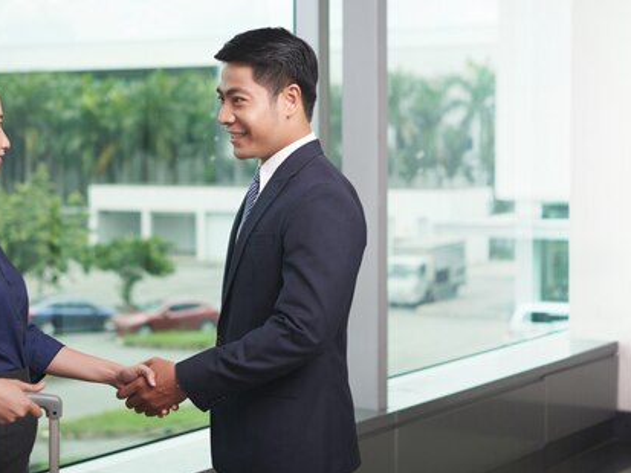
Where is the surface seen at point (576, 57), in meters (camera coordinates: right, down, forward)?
(1.37, -0.94, 6.64)

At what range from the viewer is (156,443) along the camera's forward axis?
4.26 m

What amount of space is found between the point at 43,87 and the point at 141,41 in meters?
1.07

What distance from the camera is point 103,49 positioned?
28.1ft

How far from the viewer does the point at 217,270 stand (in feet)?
29.0

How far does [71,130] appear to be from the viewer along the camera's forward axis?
8.25 metres

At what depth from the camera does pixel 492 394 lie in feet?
17.8

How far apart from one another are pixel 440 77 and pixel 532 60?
2.44 feet

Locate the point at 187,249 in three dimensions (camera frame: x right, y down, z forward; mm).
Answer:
(-911, 92, 8862)

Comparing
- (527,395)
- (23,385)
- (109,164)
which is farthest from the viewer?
(109,164)

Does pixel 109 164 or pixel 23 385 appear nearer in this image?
pixel 23 385

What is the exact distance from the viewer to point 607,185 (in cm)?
658

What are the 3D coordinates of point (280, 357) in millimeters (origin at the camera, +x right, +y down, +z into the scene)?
(-65, 226, 2328)

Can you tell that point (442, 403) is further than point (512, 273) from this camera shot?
No

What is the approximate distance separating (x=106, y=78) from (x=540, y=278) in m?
3.62

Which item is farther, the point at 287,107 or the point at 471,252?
the point at 471,252

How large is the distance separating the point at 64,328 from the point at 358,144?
3.96 metres

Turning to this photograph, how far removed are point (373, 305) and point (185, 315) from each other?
4.44 m

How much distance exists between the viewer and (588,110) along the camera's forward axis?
6611 millimetres

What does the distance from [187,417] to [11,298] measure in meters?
5.06

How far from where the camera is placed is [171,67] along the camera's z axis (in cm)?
882

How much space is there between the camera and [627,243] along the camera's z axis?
6.54m

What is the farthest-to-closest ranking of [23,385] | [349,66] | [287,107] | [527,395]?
1. [527,395]
2. [349,66]
3. [287,107]
4. [23,385]
